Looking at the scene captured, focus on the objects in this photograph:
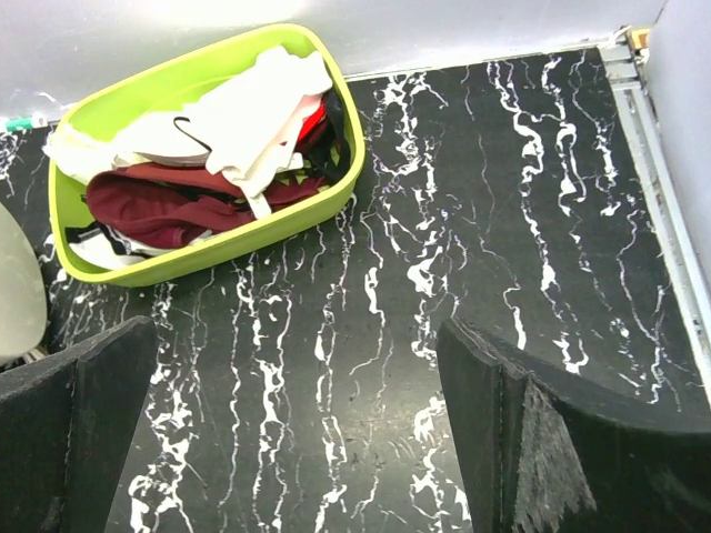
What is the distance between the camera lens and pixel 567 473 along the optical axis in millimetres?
78

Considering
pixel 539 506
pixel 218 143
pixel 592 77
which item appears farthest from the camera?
pixel 592 77

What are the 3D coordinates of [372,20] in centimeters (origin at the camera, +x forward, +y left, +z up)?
(59.5, -2.0, 30.2)

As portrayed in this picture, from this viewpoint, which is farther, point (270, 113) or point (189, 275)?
point (189, 275)

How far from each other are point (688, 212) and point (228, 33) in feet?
1.852

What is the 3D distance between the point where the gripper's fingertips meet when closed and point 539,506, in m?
0.084

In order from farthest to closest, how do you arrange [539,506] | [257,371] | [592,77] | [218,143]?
[592,77] > [218,143] > [257,371] > [539,506]

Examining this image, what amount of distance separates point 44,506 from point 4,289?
1.619ft

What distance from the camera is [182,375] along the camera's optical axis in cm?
50.1

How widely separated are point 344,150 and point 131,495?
1.363 ft

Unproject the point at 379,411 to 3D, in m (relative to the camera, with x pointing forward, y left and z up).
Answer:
(0.462, -0.022, -0.139)

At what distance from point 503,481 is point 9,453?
9.2 cm

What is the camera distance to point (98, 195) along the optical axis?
495 mm

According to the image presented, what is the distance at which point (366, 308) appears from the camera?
506 mm

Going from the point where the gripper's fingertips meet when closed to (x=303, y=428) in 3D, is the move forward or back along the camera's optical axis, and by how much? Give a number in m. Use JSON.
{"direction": "forward", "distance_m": 0.316}

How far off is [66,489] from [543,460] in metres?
0.090

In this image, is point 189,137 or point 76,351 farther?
point 189,137

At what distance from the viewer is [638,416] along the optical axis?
72 mm

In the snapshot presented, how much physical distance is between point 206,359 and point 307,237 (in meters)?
0.175

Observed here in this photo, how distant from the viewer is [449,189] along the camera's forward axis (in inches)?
21.73

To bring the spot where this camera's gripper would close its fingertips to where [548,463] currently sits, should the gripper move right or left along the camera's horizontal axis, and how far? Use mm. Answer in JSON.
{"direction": "right", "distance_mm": 51}

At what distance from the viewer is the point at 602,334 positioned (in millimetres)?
466

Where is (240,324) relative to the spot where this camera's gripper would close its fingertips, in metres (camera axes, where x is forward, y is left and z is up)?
(0.369, 0.107, -0.045)

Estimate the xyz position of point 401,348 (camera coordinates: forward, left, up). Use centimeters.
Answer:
(48.4, -4.5, -8.1)

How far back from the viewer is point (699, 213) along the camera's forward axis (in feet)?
1.681

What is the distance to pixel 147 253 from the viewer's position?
1.604ft

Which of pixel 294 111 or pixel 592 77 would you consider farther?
pixel 592 77
